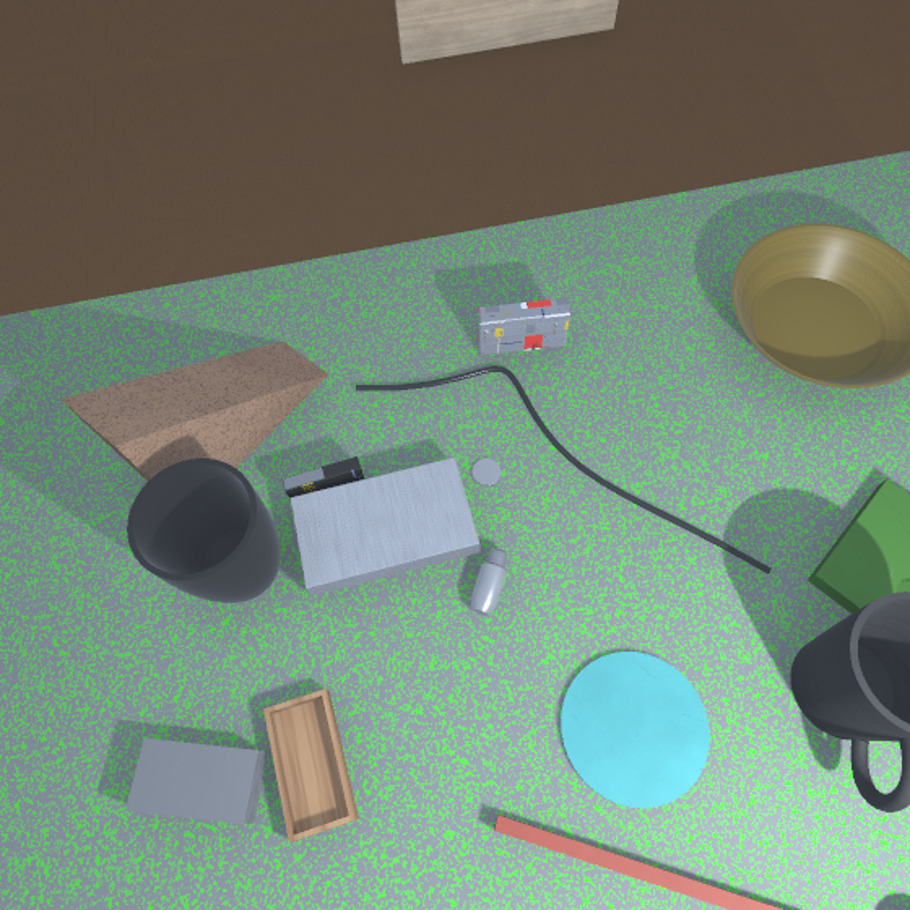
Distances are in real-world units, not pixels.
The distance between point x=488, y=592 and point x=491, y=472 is 4.1in.
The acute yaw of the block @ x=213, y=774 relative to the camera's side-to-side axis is 6°.
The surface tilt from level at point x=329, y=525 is 0°.
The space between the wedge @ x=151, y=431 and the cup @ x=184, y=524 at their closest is 0.8in.
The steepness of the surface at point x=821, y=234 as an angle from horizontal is 58°.
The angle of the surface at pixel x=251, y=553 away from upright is 0°.
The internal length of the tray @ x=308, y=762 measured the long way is 3.1in.
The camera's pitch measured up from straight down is 25°.
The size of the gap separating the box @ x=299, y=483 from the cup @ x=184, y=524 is 0.9in.
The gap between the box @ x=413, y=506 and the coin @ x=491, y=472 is 0.4in.
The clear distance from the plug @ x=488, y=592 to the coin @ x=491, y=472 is 2.2in.
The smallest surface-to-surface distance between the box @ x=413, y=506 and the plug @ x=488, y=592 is 0.3in.
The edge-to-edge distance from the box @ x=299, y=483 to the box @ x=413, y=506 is 0.2in.
